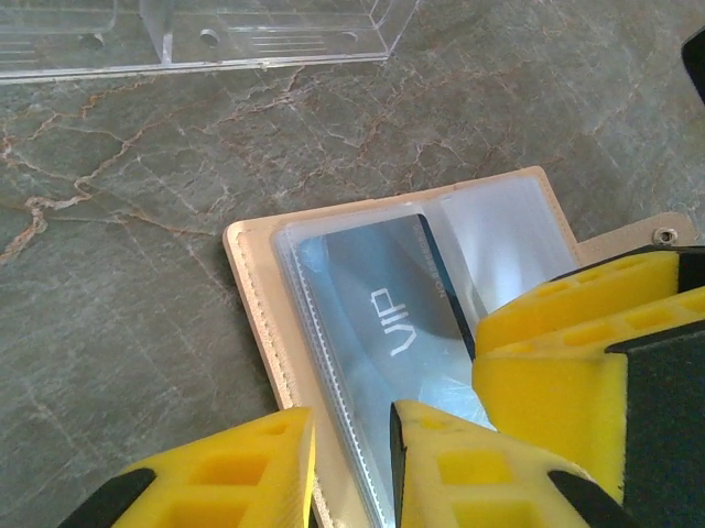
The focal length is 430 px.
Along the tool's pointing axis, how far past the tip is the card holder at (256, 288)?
4.1 cm or so.
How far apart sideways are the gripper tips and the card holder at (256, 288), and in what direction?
Best guess: 2.8 cm left.
